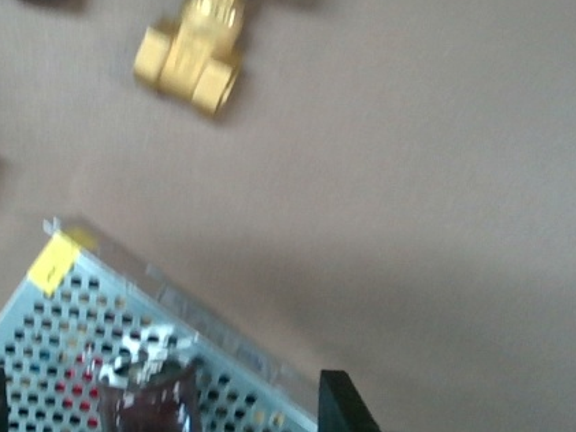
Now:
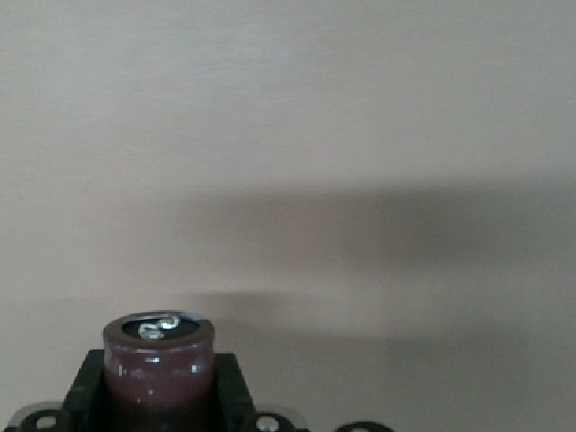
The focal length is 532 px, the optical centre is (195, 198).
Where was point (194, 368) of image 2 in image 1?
moved
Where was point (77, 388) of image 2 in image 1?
on the gripper
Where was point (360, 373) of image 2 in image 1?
out of view
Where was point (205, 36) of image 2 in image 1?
out of view
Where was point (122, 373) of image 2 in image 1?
moved
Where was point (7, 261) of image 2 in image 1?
out of view
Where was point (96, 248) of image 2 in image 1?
out of view
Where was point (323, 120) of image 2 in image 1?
out of view
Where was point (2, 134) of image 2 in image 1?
out of view
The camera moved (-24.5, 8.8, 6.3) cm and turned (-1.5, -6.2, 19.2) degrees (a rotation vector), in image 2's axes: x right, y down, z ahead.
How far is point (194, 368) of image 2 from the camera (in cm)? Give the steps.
In image 1: it moved, so can't triangulate
Estimated depth ≈ 13.2 cm
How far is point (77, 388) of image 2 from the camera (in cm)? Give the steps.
In image 1: it moves with the camera, so can't triangulate
Estimated depth ≈ 13.6 cm
